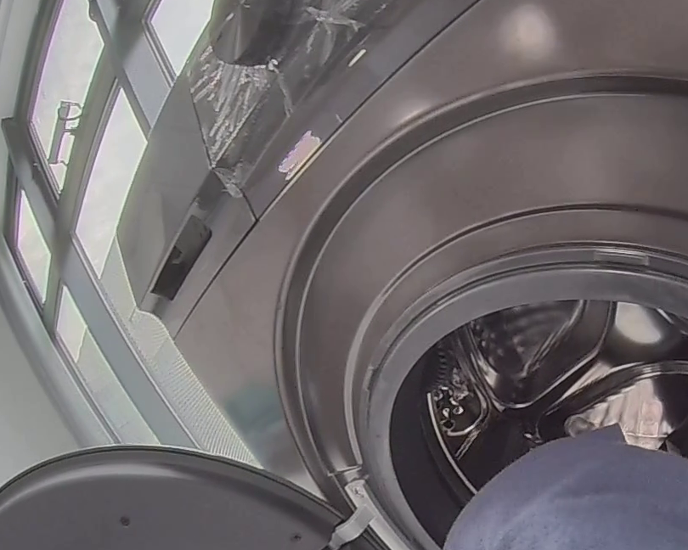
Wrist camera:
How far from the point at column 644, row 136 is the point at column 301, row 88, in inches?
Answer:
6.0
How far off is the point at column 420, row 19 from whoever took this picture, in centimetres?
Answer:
16.7
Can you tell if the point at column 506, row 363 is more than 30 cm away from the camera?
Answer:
Yes
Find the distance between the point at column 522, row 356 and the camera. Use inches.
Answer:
20.5
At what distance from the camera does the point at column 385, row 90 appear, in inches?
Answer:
7.4
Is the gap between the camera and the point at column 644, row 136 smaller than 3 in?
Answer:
No
